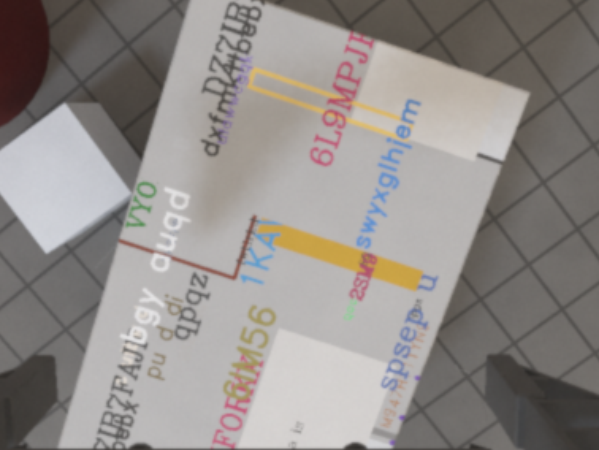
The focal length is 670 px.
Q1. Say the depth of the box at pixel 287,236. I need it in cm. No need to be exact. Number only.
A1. 21

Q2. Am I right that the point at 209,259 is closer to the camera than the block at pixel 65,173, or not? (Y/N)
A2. Y

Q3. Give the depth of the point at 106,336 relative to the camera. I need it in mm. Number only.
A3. 220

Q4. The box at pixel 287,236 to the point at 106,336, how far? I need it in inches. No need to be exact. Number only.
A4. 3

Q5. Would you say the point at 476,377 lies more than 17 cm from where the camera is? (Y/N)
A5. Y

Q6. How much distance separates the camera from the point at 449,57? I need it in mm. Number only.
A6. 291

